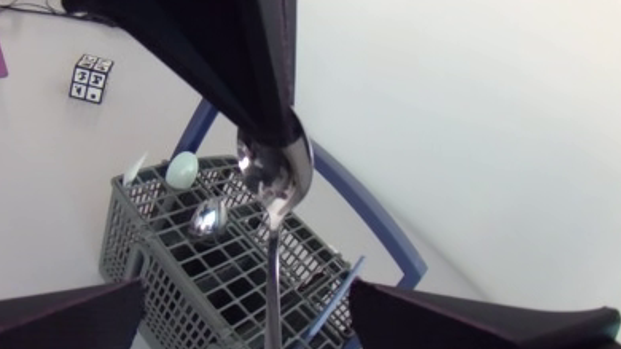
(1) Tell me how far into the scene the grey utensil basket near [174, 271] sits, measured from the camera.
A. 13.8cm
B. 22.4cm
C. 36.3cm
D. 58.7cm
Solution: B
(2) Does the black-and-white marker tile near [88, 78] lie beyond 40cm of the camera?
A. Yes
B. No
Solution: A
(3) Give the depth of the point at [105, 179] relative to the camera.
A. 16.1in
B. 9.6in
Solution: A
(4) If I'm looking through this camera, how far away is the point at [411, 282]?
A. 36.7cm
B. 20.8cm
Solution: B
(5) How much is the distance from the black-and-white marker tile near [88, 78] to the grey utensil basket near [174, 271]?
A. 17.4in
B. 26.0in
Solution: A
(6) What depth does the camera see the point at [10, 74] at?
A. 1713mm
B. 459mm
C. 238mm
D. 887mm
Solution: B
